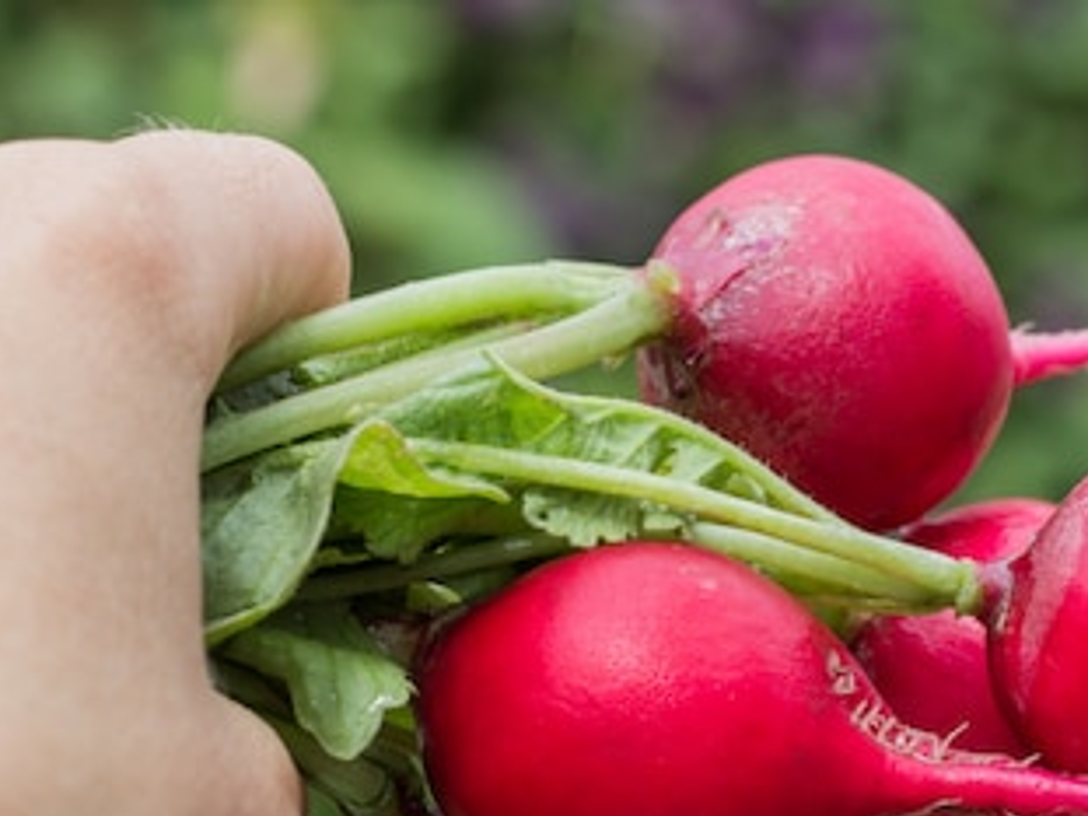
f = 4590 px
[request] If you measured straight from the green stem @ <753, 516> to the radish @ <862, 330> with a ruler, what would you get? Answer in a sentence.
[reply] The real-world distance between the green stem @ <753, 516> and the radish @ <862, 330> is approximately 2.3 cm.
